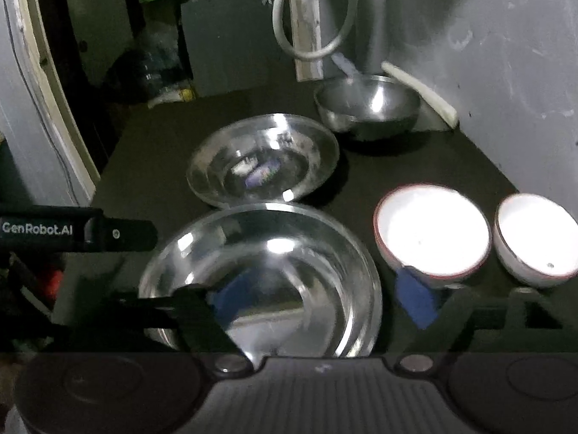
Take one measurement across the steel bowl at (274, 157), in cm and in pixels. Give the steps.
Physical span ≈ 16.0 cm
Edge pixels: (188, 166), (339, 152)
Span in pixels = √((339 - 188)² + (166 - 152)²) = 152 px
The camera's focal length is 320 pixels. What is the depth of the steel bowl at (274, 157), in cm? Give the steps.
Distance from the camera = focal length × physical span / span in pixels = 320 × 16.0 / 152 = 33.7 cm
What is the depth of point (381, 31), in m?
0.573
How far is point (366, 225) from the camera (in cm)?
27.6
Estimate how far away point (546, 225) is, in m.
0.222
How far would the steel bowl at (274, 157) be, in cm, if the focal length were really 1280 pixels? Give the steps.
Distance from the camera = focal length × physical span / span in pixels = 1280 × 16.0 / 152 = 134.7 cm
